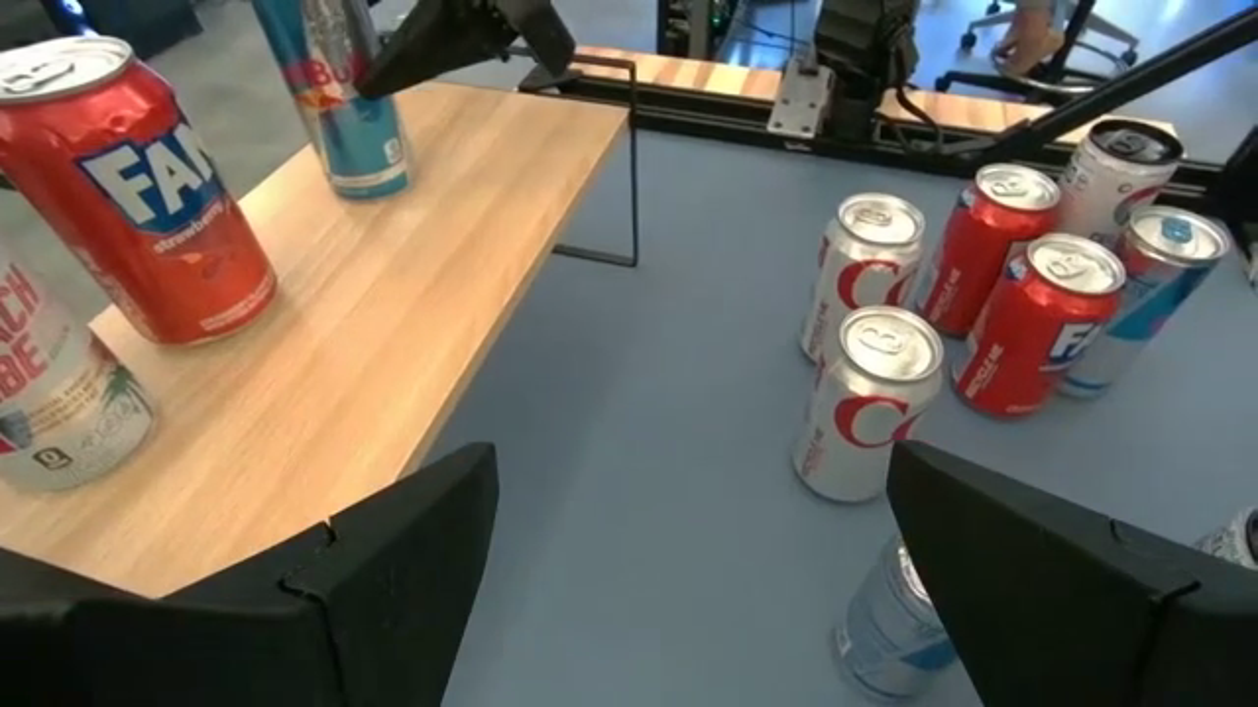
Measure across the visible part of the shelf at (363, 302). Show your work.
Actual size ≈ 39.8 cm
Opposite edges: (50, 561), (605, 104)
Size in pixels = √((605 − 50)² + (561 − 104)²) = 719 px
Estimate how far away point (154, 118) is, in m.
0.236
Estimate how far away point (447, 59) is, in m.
0.327
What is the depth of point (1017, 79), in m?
2.381
